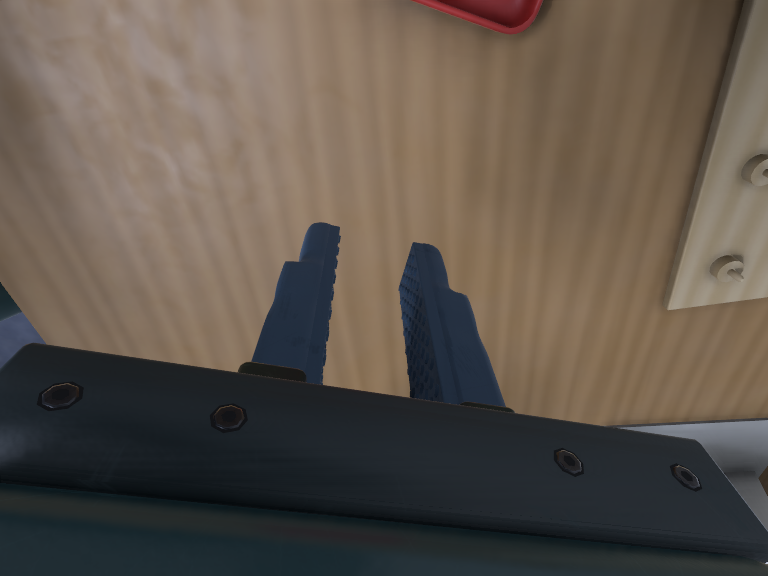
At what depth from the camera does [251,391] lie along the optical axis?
0.062 metres

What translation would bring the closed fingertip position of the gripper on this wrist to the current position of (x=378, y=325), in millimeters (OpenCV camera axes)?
(0, 40, 175)

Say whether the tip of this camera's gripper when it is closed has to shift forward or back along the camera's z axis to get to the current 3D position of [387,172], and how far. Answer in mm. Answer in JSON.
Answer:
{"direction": "forward", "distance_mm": 109}

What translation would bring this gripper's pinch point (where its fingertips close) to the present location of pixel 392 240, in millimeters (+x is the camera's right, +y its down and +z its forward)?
(10, -21, 135)

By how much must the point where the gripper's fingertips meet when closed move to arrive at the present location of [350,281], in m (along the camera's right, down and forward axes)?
(-0.019, 0.006, 0.152)

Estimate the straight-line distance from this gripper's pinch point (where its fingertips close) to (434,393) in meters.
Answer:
0.070

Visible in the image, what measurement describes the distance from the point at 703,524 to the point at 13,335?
174.1cm

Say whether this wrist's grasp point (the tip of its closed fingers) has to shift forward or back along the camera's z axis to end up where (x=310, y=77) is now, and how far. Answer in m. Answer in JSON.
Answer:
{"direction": "forward", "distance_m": 0.079}

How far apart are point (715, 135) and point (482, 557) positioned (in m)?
0.296

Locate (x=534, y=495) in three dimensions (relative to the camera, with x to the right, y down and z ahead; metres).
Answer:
(0.021, 0.029, 0.059)

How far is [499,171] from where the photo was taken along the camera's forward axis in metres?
0.263

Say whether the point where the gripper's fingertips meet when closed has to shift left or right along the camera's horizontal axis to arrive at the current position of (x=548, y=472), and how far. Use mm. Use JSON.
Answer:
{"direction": "right", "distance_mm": 29}

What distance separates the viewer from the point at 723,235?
28.4 centimetres

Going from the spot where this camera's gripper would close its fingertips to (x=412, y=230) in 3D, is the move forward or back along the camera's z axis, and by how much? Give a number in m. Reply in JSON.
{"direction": "forward", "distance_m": 0.131}

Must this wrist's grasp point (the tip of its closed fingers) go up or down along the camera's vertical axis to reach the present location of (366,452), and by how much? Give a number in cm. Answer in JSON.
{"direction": "down", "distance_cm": 3.3}

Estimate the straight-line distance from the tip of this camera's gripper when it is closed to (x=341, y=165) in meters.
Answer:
0.125

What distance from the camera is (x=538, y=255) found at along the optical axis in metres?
0.297

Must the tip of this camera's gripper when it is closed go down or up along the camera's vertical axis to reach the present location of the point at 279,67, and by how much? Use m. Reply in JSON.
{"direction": "up", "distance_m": 0.107}

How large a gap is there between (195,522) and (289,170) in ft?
0.779

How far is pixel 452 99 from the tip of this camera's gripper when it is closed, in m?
0.136
